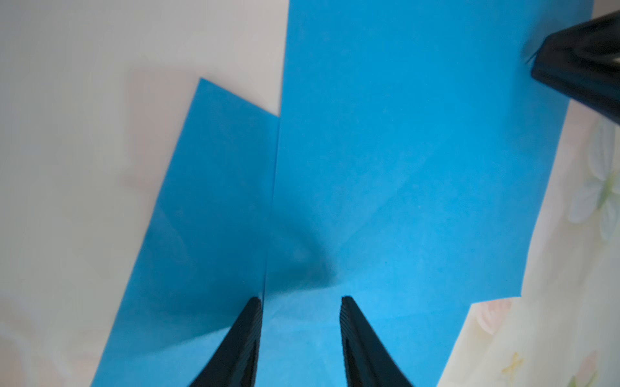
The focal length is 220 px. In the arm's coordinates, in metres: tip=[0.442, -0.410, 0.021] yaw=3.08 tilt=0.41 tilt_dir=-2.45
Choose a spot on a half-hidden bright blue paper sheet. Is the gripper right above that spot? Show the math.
Half-hidden bright blue paper sheet: at (199, 269)
Going straight down, the gripper lands at: (299, 299)
Offset right in the image ≈ -0.041 m
Offset up in the image ≈ 0.021 m
Image right, in the arm's axes = (cos(yaw), sin(yaw)) = (cos(3.08), sin(3.08)) = (-0.998, 0.062)
Image up, in the arm's axes = (-sin(yaw), cos(yaw)) = (-0.062, -0.998)
Move = offset right × image right + offset up × image up = -0.041 × (-0.998, 0.062) + 0.021 × (-0.062, -0.998) = (0.040, -0.024) m
Goal = tip + move = (0.442, -0.410) + (0.040, -0.024) = (0.482, -0.434) m
Length of the move = √(0.040² + (-0.024)²) = 0.047 m
Lined up (within 0.02 m)? 0.047 ≥ 0.02, so no
